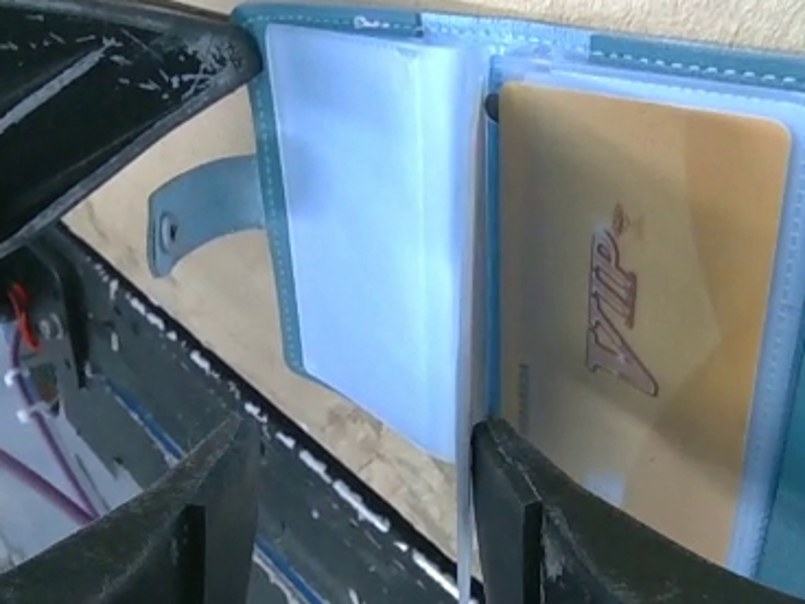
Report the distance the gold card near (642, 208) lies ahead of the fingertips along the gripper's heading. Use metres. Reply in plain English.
The fingertips would draw even with the gold card near (642, 208) after a forward move of 0.023 metres.
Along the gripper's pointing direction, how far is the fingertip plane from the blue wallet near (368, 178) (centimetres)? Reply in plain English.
The approach depth from the fingertips to the blue wallet near (368, 178) is about 6.9 centimetres.
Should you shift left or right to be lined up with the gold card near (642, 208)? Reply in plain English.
From the hand's current position, the gold card near (642, 208) is to the right.
